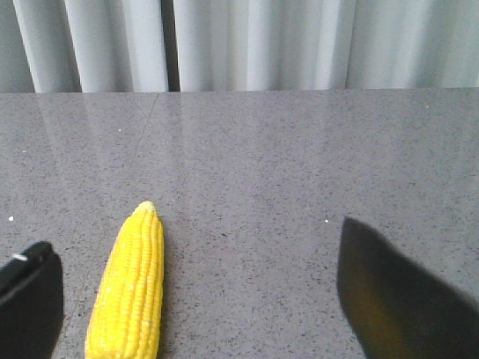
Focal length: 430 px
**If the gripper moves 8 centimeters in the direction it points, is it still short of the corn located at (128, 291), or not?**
Yes

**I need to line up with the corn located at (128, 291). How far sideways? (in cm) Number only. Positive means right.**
-5.3

